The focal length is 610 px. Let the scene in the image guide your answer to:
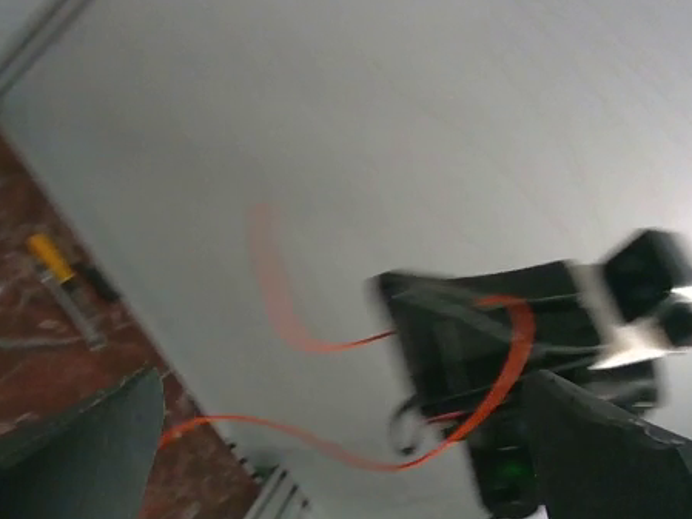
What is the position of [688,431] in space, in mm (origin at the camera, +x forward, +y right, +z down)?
(771, 449, 226)

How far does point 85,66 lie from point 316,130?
0.35 m

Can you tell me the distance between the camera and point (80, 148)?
89.4 cm

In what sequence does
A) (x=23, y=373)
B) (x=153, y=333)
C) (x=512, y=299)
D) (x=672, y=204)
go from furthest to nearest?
(x=153, y=333), (x=672, y=204), (x=23, y=373), (x=512, y=299)

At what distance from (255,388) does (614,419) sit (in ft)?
2.81

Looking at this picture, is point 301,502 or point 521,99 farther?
point 301,502

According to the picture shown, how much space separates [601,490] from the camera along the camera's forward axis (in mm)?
100

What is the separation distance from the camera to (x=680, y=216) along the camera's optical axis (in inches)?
28.12

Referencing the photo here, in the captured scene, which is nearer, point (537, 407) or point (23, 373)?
point (537, 407)

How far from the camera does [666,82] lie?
0.69 metres

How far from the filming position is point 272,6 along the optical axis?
30.65 inches

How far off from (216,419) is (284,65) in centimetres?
50.9

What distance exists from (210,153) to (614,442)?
2.638 feet

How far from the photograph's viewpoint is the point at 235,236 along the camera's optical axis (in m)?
0.87

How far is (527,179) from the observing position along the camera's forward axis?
0.75 m

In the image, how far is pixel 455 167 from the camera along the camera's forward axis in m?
0.77

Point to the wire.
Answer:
(329,452)

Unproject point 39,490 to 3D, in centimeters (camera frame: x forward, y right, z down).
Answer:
(8.7, -4.6, 3.4)
